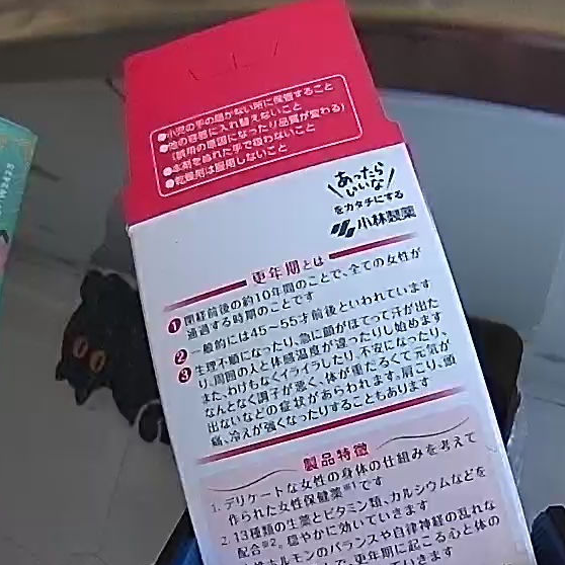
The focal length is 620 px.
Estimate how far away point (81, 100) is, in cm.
33.9
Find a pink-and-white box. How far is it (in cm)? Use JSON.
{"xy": [351, 497], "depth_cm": 10.2}
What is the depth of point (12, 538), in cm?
120.1
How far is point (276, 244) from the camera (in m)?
0.110
